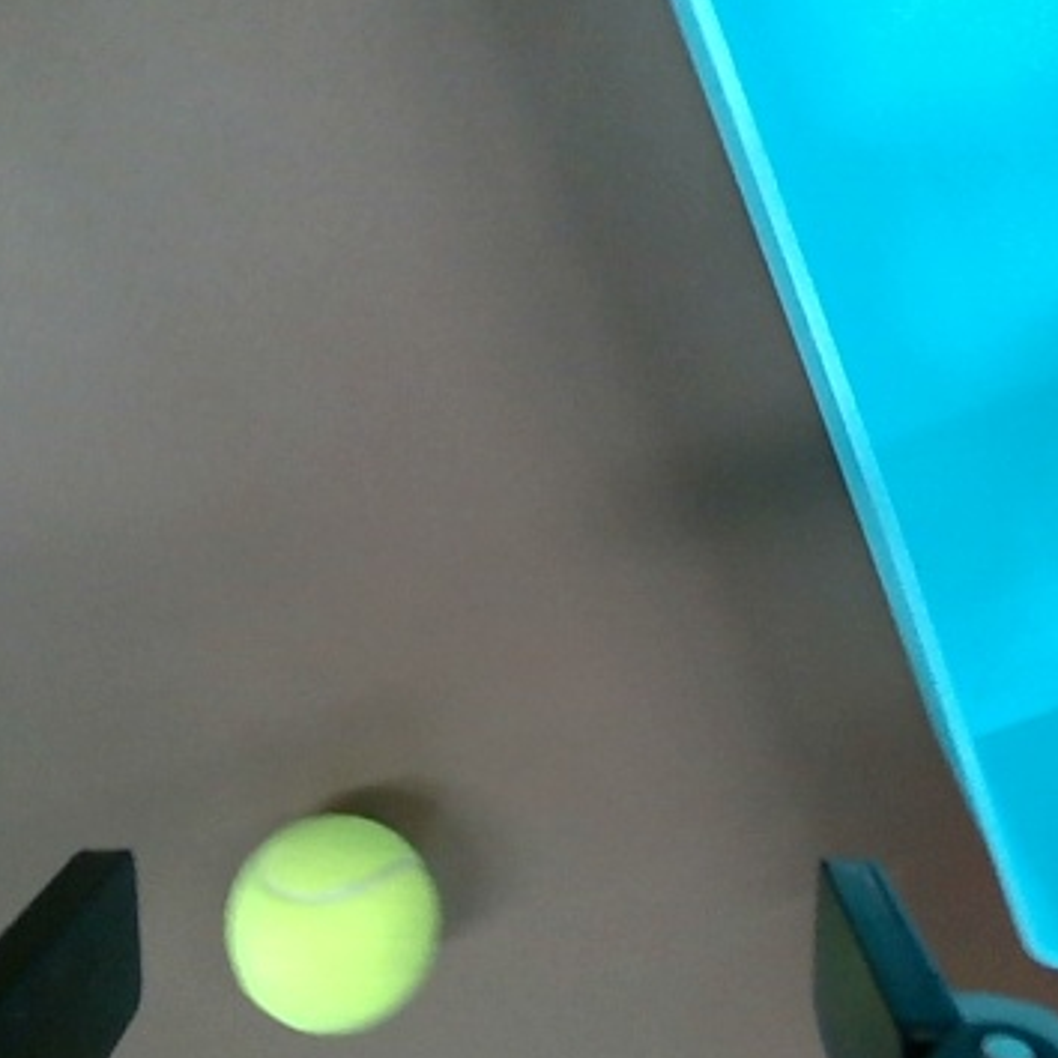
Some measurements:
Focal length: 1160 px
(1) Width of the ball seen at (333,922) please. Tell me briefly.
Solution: The width across the ball seen at (333,922) works out to 2.7 inches.
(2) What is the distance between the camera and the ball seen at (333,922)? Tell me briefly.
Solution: The ball seen at (333,922) sits 13.9 inches from the camera.
